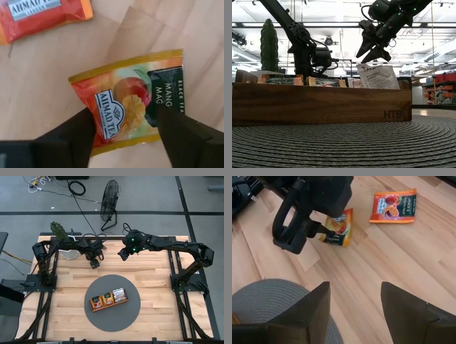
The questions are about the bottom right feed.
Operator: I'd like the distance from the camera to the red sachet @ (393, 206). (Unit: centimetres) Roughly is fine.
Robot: 31 cm
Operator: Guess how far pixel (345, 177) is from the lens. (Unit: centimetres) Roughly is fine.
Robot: 21 cm
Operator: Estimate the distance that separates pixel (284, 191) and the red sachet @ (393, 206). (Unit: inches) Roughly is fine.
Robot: 7 in
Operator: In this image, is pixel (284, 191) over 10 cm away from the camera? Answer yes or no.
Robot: Yes
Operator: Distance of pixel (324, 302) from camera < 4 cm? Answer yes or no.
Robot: No
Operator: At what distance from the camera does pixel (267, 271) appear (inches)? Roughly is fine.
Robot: 15 in
